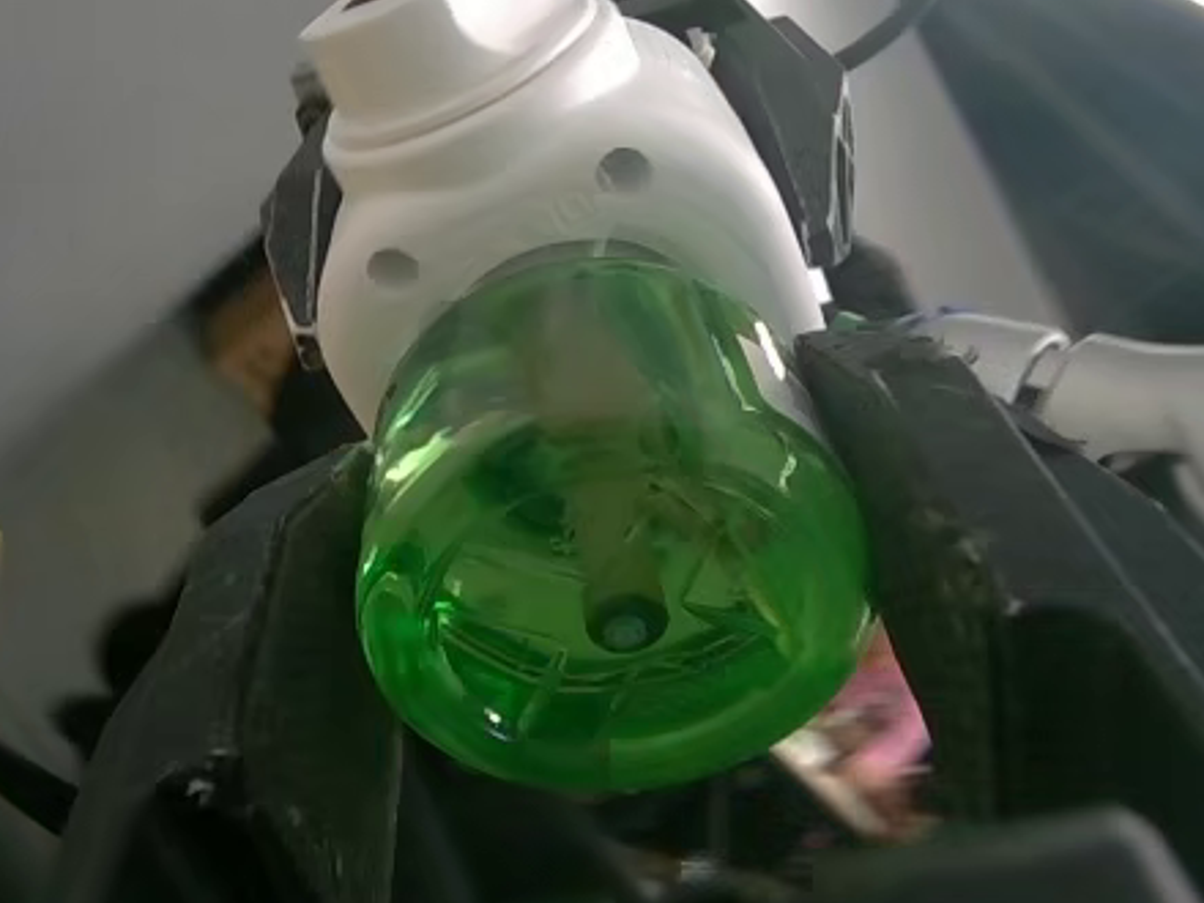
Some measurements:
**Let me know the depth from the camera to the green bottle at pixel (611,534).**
8.4 centimetres.

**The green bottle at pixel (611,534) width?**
3.9 centimetres.

